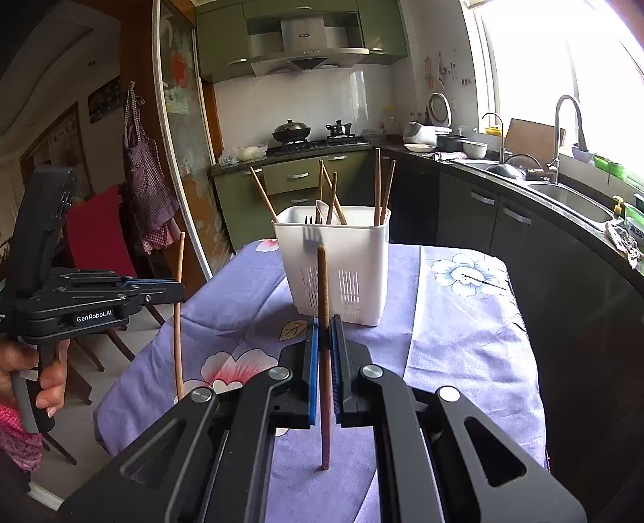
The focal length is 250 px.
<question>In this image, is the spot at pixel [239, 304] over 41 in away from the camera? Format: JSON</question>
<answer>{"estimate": false}</answer>
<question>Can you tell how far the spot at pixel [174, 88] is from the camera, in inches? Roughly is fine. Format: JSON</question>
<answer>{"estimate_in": 41}</answer>
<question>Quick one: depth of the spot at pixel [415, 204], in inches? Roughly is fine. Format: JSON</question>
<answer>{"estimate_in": 54}</answer>
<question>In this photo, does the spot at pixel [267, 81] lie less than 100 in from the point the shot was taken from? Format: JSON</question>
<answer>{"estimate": true}</answer>
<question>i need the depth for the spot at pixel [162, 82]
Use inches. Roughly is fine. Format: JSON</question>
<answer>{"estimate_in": 35}</answer>
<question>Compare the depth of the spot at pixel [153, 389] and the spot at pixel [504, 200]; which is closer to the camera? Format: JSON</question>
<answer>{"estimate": "spot at pixel [153, 389]"}</answer>
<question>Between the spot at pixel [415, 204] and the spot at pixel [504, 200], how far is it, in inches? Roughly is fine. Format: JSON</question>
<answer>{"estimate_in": 29}</answer>
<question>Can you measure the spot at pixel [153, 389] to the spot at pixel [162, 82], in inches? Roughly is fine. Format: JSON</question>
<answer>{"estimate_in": 60}</answer>
